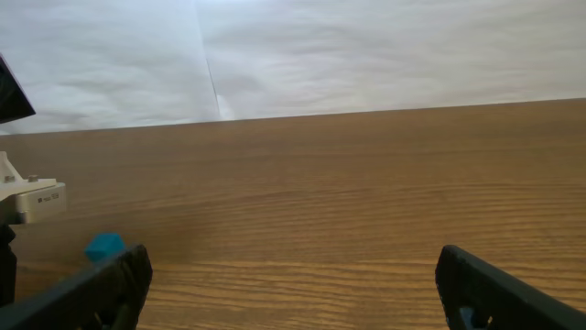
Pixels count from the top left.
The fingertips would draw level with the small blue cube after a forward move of 17.6 centimetres.
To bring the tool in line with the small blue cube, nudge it left.
